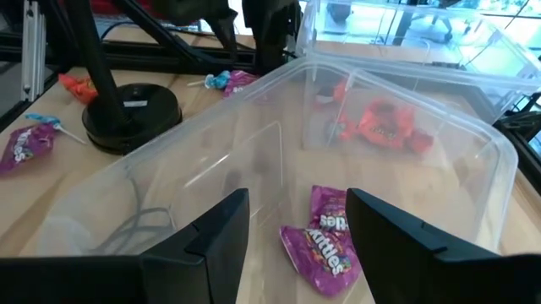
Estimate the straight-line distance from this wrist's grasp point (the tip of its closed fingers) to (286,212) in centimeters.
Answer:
21.0

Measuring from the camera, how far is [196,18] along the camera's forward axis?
24.8 centimetres

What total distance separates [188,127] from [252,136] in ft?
0.638

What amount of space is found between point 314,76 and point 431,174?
0.210 meters

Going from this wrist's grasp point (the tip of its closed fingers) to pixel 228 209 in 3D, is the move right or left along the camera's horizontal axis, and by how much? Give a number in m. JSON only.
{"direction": "left", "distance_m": 0.025}

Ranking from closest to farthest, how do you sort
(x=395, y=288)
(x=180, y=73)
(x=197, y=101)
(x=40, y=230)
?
(x=395, y=288)
(x=40, y=230)
(x=197, y=101)
(x=180, y=73)

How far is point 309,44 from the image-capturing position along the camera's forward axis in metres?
0.303

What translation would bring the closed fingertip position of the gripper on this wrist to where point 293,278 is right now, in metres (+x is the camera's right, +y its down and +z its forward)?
(0.007, 0.103, 0.154)

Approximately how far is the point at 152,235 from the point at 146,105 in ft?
0.628

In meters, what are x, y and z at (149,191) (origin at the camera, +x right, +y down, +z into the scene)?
(-0.149, 0.046, 0.320)

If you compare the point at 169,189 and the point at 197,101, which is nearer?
the point at 169,189

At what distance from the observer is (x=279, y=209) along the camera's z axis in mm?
315

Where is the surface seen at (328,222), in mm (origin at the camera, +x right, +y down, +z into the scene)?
(54, 73, 283)

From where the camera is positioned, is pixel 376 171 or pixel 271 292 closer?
pixel 271 292

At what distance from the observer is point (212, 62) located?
0.485 m

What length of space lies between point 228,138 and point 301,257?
7.83 inches

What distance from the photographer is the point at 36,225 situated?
11.10 inches

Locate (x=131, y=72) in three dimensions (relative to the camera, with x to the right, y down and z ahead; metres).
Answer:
(-0.259, -0.144, 0.489)

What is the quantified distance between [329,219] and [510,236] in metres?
0.215

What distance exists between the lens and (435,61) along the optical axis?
1.734 ft

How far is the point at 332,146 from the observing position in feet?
1.285

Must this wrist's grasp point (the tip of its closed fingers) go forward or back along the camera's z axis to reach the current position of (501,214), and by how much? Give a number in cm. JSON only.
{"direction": "forward", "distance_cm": 5.4}

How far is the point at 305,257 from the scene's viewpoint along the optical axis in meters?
0.262

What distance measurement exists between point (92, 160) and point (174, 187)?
0.390ft

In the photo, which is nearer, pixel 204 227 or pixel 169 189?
pixel 204 227

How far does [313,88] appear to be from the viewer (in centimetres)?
32.7

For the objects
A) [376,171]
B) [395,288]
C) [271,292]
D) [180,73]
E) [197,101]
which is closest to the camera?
[395,288]
